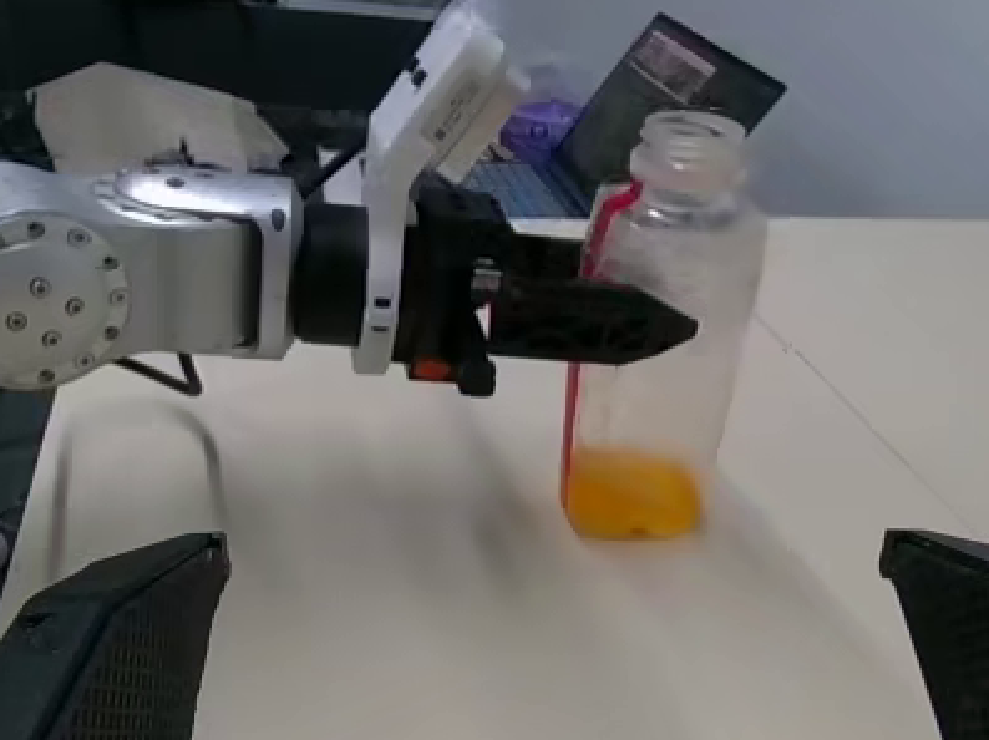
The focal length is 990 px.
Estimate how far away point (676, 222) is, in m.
0.336
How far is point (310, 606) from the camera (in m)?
0.343
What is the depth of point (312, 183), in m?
0.351
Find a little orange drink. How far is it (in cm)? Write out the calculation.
Location: (634, 494)
Edges: (627, 535), (698, 113)
Size in pixels = √((698 - 627)² + (535 - 113)²) = 428 px
Physical size ≈ 16.1 cm
Distance from the camera = focal length · physical size / size in pixels = 990 · 16.1 / 428 = 37.2 cm
